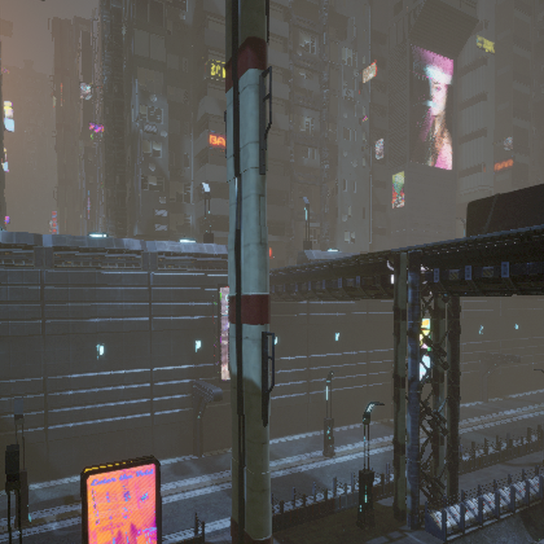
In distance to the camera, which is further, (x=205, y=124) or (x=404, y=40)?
(x=404, y=40)

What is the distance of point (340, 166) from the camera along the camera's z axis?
50778 millimetres

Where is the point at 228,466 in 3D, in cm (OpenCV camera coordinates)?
(-268, 1192, 2386)

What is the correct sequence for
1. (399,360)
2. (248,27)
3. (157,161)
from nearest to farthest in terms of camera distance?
(248,27) < (399,360) < (157,161)

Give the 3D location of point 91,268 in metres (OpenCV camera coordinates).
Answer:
(-10.77, -0.10, 24.09)

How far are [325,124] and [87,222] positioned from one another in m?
32.6

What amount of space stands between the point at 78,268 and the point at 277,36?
32618 millimetres

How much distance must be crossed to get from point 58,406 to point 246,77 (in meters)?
19.3

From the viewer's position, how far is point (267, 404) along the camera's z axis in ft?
47.2

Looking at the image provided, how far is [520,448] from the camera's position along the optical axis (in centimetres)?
2622

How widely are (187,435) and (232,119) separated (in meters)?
19.4

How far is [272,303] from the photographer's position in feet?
98.0

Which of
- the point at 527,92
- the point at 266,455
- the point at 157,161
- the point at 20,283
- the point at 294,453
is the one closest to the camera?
the point at 266,455

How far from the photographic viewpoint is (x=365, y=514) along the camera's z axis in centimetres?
1707

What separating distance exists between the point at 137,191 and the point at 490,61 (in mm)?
70952

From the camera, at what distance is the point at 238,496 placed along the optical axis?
1496 cm

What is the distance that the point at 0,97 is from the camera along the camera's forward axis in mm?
42743

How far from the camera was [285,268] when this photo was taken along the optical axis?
87.2ft

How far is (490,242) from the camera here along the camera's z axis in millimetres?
15207

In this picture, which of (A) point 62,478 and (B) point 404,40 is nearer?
(A) point 62,478

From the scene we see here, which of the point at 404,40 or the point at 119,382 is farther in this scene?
the point at 404,40

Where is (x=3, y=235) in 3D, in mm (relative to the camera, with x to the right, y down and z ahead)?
(-14864, -1955, 22311)

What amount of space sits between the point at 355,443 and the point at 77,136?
232ft
